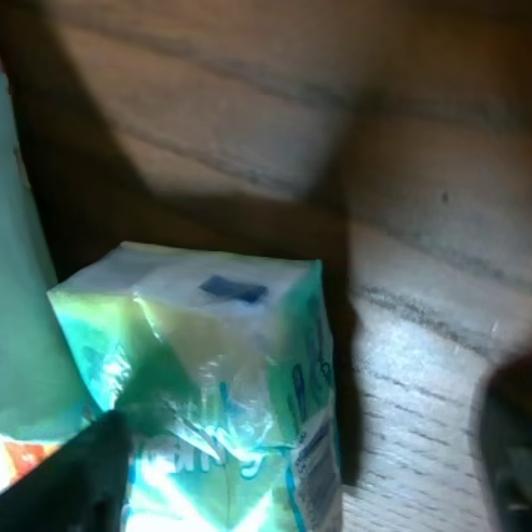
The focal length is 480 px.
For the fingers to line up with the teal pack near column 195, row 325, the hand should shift 15mm left.
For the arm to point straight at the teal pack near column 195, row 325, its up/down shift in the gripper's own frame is 28mm up.
